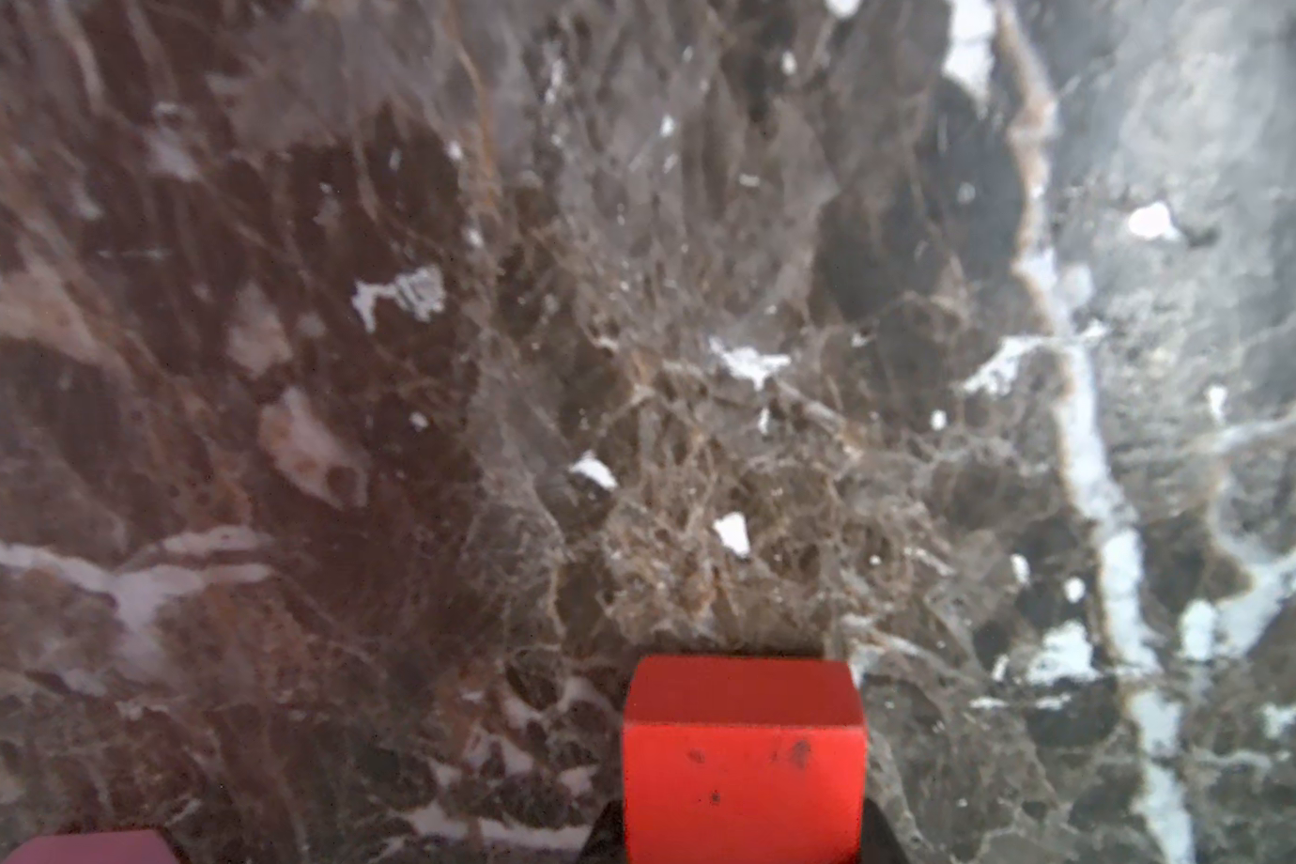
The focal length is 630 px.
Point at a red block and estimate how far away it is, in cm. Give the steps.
Position in the image: (742, 748)
Opposite edges: (628, 856), (856, 856)
Size in pixels = 856 − 628 = 228 px
Actual size ≈ 2.9 cm
Distance from the camera = focal length × actual size ÷ size in pixels = 630 × 2.9 ÷ 228 = 8.0 cm
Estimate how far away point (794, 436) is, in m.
0.082
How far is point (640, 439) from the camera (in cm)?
8.4
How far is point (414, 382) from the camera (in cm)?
8.3
